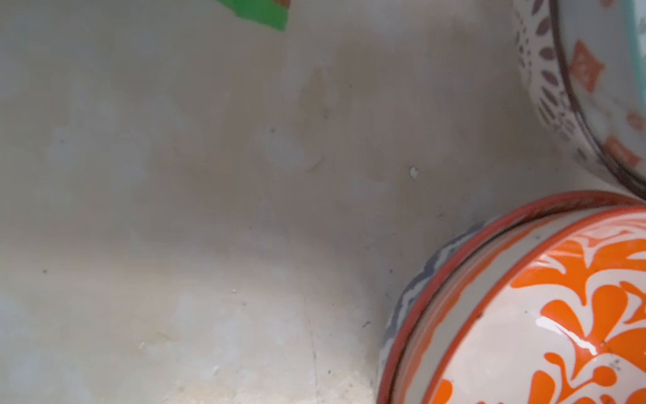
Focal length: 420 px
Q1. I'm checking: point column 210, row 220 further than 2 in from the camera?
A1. yes

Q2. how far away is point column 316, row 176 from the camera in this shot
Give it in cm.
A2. about 15.0 cm

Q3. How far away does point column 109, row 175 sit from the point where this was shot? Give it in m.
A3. about 0.138 m

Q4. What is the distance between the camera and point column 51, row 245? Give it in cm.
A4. about 13.7 cm

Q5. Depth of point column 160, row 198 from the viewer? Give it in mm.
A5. about 141 mm

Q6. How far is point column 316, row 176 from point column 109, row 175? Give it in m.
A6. about 0.063 m

